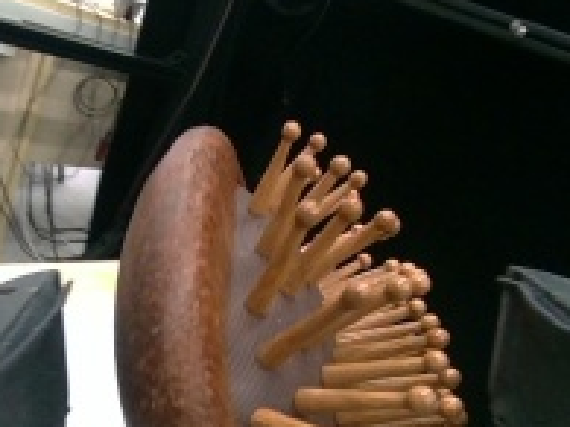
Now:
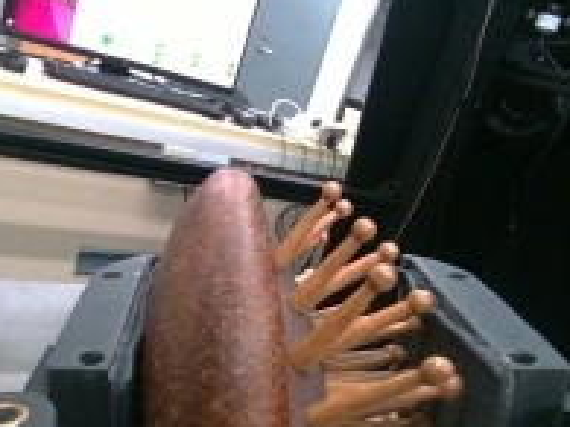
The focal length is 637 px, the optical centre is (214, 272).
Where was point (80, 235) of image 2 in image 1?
out of view
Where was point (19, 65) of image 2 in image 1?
out of view
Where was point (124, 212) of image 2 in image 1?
out of view
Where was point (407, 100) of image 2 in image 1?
out of view
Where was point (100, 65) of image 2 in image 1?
out of view
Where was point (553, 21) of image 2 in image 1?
out of view
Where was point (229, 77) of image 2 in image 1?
out of view
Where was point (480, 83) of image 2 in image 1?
out of view
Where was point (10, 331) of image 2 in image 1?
out of view
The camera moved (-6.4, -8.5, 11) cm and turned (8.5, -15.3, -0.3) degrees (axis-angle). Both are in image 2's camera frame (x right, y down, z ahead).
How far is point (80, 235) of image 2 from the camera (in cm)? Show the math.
In image 1: out of view, so can't triangulate
Depth by eye ~ 138.7 cm
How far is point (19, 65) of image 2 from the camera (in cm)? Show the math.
In image 1: out of view, so can't triangulate
Depth by eye ~ 127.6 cm
